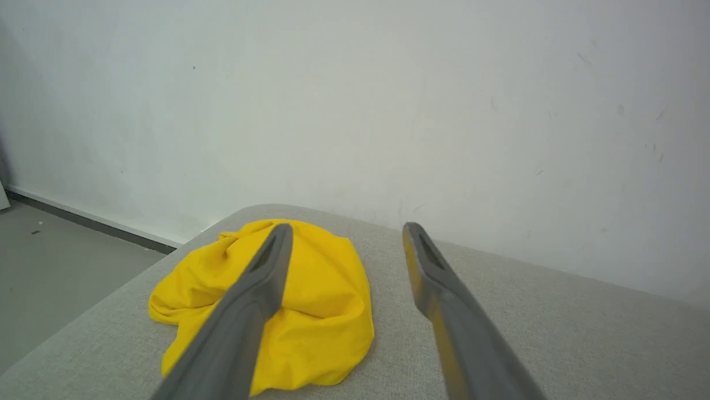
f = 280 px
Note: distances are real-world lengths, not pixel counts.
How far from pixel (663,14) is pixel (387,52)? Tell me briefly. Roughly 42.8 centimetres.
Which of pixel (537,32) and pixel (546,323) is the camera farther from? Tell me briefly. It's pixel (537,32).
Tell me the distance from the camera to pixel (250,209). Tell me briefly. Depth: 52.2 centimetres.
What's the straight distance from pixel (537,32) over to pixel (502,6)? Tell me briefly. The distance is about 7.2 centimetres.
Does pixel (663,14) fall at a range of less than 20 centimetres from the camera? no
